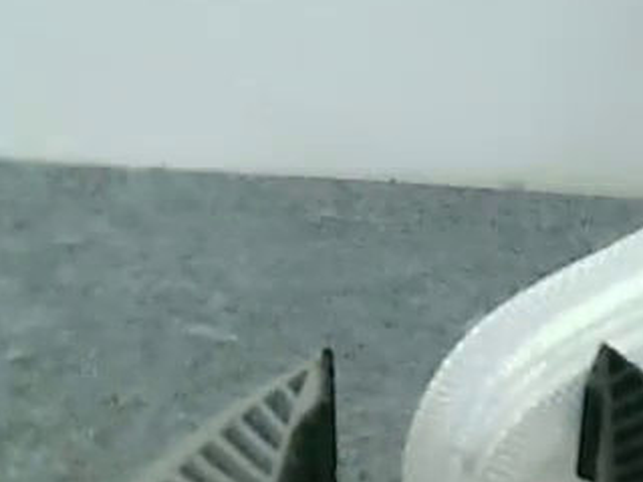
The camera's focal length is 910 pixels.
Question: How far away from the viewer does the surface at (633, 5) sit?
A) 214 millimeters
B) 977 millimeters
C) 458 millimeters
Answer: C

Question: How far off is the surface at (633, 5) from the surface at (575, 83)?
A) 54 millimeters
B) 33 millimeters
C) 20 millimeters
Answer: A

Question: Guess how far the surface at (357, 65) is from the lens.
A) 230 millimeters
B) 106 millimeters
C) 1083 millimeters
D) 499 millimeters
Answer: D

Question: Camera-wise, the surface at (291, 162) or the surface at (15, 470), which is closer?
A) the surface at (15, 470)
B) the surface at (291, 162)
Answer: A

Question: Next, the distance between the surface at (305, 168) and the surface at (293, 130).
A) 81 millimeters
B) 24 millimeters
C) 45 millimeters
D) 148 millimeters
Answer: B

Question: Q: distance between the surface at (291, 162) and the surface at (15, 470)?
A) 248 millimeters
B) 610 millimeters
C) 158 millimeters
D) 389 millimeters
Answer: A

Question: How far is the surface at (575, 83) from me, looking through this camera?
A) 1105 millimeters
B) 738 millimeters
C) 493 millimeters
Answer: C

